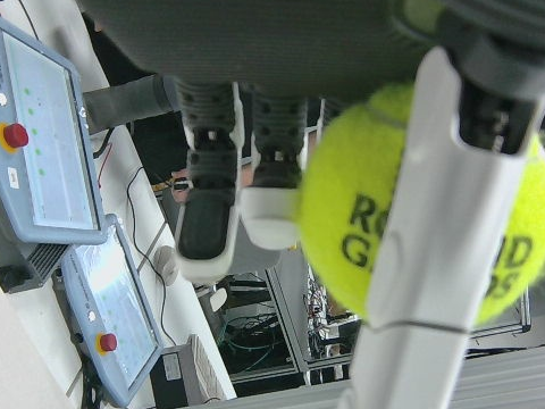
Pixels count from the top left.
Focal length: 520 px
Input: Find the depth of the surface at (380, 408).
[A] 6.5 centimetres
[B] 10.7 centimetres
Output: B
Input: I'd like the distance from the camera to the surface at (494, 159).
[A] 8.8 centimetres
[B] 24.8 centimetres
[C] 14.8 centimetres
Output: A
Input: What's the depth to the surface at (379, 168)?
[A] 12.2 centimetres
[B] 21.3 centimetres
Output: A
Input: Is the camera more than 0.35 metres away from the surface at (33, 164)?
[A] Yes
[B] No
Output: A
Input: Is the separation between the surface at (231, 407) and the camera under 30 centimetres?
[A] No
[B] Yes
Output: A
